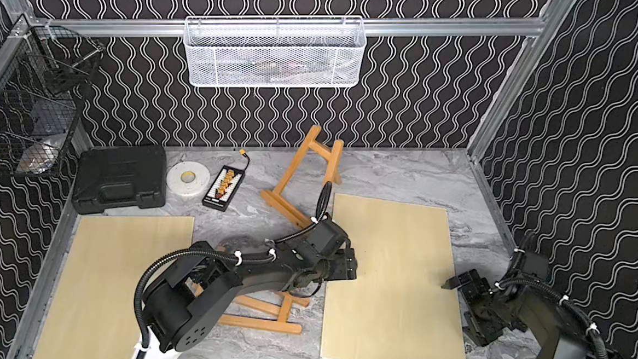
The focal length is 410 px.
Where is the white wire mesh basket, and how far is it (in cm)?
(286, 47), 61.1 cm
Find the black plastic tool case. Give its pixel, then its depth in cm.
(108, 179), 108.2 cm
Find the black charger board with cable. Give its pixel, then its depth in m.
(219, 196), 1.100 m
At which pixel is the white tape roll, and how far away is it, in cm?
(187, 180), 115.2 cm
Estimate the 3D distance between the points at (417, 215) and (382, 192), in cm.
11.1
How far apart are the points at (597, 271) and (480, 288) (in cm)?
22.7
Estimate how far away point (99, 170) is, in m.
1.10
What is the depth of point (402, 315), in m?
0.91
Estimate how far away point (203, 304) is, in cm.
53.3
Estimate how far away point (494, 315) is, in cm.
75.1
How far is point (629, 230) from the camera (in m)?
0.73
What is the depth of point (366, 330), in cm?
88.5
